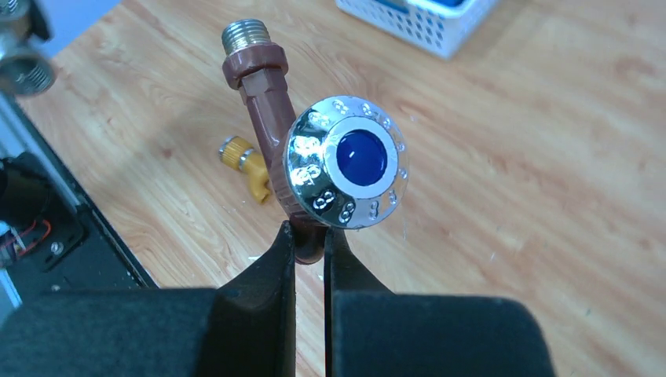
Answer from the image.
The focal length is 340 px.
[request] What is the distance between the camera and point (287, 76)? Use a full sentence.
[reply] From the lens, point (287, 76) is about 47.4 cm away.
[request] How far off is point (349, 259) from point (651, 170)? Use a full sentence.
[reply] A straight line from point (651, 170) to point (349, 259) would be 40.2 cm long.
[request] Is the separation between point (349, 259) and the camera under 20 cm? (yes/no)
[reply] yes
